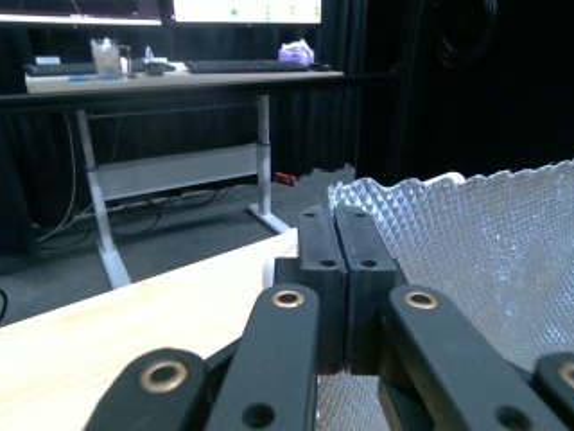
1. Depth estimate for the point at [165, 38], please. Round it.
65 in.
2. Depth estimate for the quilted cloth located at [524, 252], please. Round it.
7 in.
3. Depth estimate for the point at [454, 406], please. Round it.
2 in.
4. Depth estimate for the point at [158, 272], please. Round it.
60 in.
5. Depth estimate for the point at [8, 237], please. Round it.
53 in.
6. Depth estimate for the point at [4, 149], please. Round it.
47 in.
